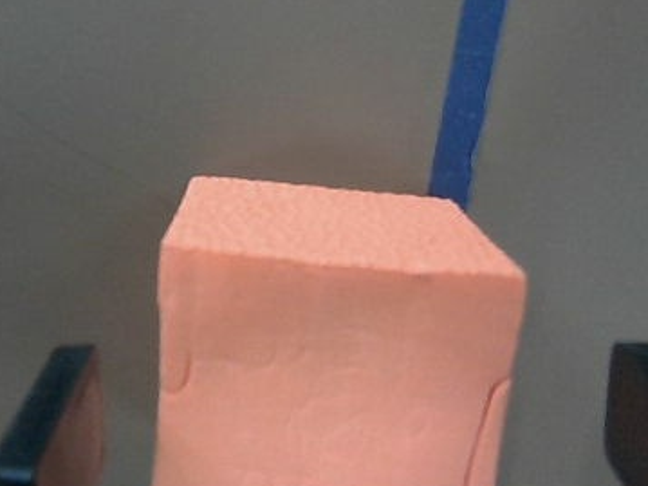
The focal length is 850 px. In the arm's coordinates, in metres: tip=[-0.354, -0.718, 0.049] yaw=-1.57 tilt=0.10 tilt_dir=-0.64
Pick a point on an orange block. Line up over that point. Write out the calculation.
Orange block: at (331, 403)
Going straight down, the gripper lands at: (351, 368)
Gap right in the image ≈ -0.006 m
Gap up in the image ≈ 0.004 m
Image right, in the arm's axes = (cos(yaw), sin(yaw)) = (cos(-1.57), sin(-1.57)) = (0.001, -1.000)
Image up, in the arm's axes = (-sin(yaw), cos(yaw)) = (1.000, 0.001)
Move = gap right · image right + gap up · image up = -0.006 · (0.001, -1.000) + 0.004 · (1.000, 0.001) = (0.004, 0.006) m
New position = tip + move = (-0.354, -0.718) + (0.004, 0.006) = (-0.350, -0.712) m
Distance to move = √(0.004² + 0.006²) = 0.007 m
Lined up to begin with (within 0.02 m)? 0.007 < 0.02, so yes
